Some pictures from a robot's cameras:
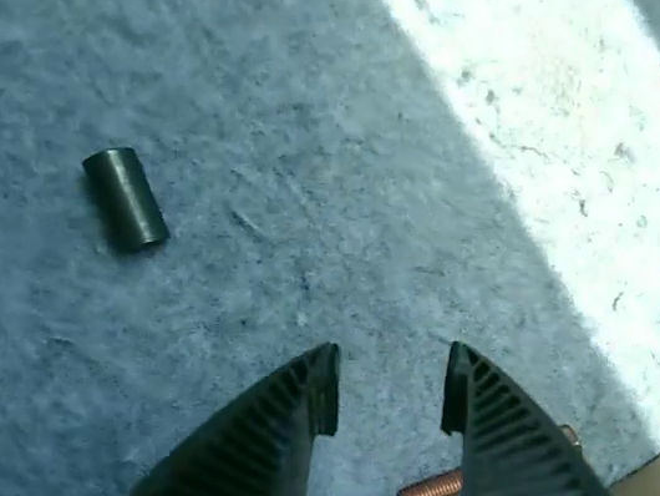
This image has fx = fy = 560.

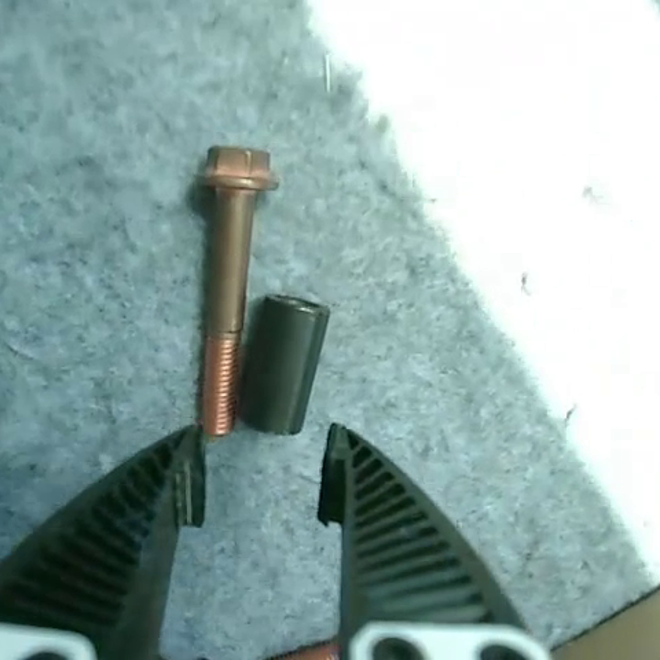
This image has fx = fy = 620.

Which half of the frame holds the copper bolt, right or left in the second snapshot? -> left
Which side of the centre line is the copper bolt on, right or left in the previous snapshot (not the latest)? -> right
